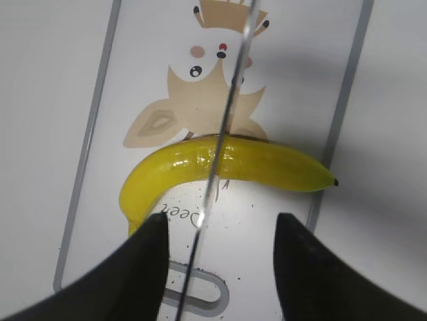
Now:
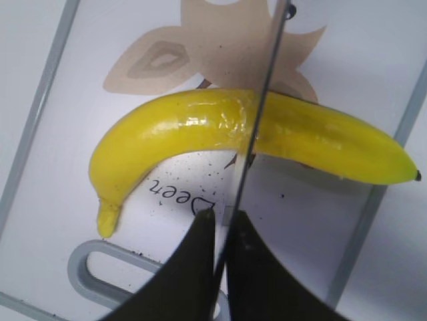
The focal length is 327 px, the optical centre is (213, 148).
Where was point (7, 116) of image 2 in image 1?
[63, 172]
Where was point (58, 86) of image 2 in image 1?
[94, 148]
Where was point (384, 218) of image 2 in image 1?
[328, 213]
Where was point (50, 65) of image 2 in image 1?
[88, 135]
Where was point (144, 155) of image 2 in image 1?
[152, 188]
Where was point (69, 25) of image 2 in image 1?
[97, 108]
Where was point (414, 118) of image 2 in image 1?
[337, 141]
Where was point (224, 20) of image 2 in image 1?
[197, 91]
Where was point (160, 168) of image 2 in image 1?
[166, 195]
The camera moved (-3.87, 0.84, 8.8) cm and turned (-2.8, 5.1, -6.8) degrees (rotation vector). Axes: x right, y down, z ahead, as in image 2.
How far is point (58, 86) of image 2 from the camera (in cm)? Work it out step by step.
Match in image 1: (94, 148)
Lens distortion: small
Corrected for the turn = (94, 148) rotated by (2.8, -5.1, 6.8) degrees = (61, 115)
Shift in y = 115 - 86 = 29 px
Pixels from centre = 115 - 148 = -33 px
Depth = (focal length × move down - pixels from centre × move ahead) / shift = (327 × 0.84 - (-33) × 8.8) / 29 = (274.68 - (-290.4)) / 29 = 565.08 / 29 = 19.5 cm
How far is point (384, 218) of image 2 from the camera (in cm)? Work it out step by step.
Match in image 1: (328, 213)
Lens distortion: small
Corrected for the turn = (328, 213) rotated by (2.8, -5.1, 6.8) degrees = (288, 206)
Shift in x = 288 - 384 = -96 px
Pixels from centre = 288 - 213 = 75 px
Depth = (focal length × move right - pixels from centre × move ahead) / shift = (327 × (-3.87) - 75 × 8.8) / (-96) = (-1265.49 - 660) / (-96) = -1925.49 / (-96) = 20.1 cm
